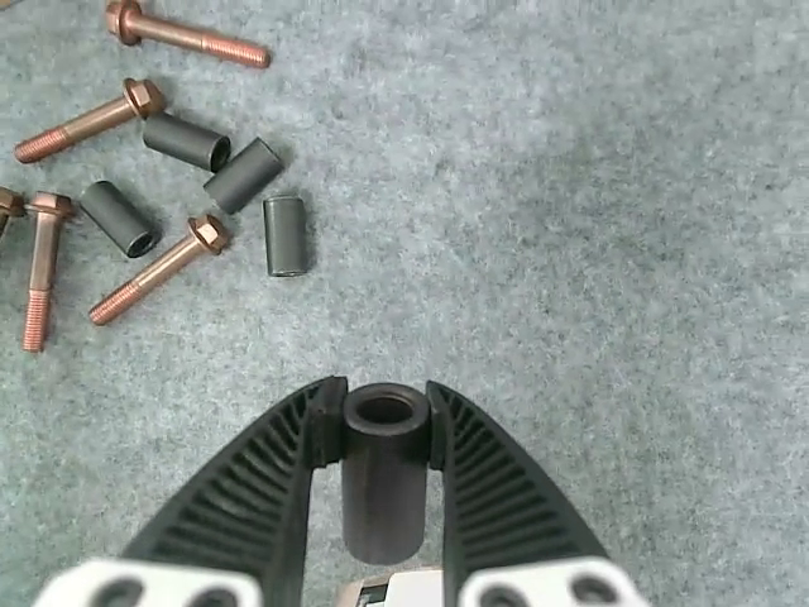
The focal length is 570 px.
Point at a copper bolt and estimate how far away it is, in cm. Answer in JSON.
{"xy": [52, 208], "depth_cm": 26.0}
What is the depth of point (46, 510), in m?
0.271
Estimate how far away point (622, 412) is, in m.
0.257
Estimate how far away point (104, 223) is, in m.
0.259
